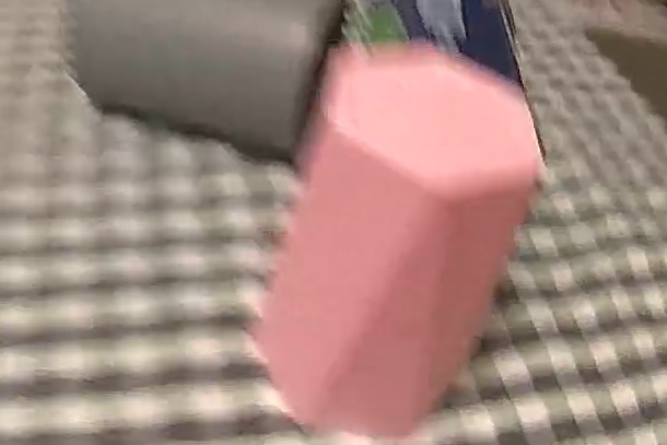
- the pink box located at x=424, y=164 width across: 5.2 cm
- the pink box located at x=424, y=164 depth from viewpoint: 13.0 cm
